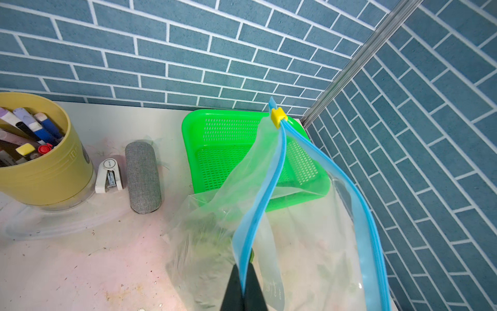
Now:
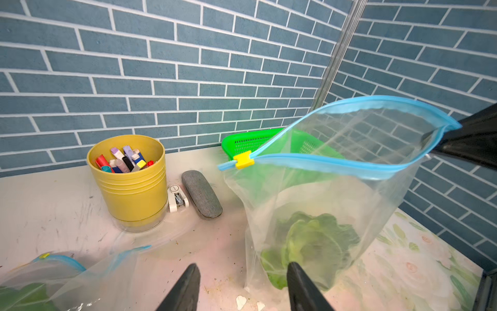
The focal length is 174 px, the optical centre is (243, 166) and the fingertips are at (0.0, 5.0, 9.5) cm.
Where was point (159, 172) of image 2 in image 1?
[61, 160]
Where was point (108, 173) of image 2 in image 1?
out of view
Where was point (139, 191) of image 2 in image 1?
[31, 183]
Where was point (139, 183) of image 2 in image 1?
[26, 176]
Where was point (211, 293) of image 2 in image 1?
[111, 300]
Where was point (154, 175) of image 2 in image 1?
[54, 165]
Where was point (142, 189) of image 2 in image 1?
[35, 181]
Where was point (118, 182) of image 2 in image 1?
out of view
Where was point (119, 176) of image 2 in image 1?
out of view
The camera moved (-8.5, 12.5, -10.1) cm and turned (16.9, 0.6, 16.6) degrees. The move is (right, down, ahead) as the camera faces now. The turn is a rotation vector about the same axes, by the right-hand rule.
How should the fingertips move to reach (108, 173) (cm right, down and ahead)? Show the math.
Same point in image 1: out of view, so can't triangulate
Depth ≈ 26.3 cm
Right of the camera = (x - centre x) · depth / focal length = (108 - 243) · 26.3 / 174 = -20.4 cm
Down from the camera = (y - centre y) · depth / focal length = (173 - 166) · 26.3 / 174 = 1.1 cm
From the fingertips = (right, down, depth) - fingertips = (-20.4, 1.1, 26.3) - (0.0, 5.0, 9.5) = (-20.4, -3.9, 16.8) cm
Between the fingers? no
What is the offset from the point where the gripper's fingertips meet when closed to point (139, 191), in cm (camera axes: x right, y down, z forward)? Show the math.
Same point in image 1: (31, 183)
Lens distortion: small
Without the rotation = (31, 183) rotated by (-16.9, -0.6, -16.6) degrees = (20, 311)
Shift in y = 311 - 191 = 120 px
Pixels from centre = 311 - 166 = 145 px
Depth = (focal length · move down - pixels from centre · move ahead) / shift = (174 · 12.5 - 145 · (-10.1)) / 120 = (2175 - (-1464.5)) / 120 = 3639.5 / 120 = 30.3 cm
Right of the camera ≈ -17.9 cm
Down from the camera ≈ 4.0 cm
From the fingertips = (right, down, depth) - fingertips = (-17.9, 4.0, 30.3) - (0.0, 5.0, 9.5) = (-17.9, -1.0, 20.8) cm
Between the fingers? no
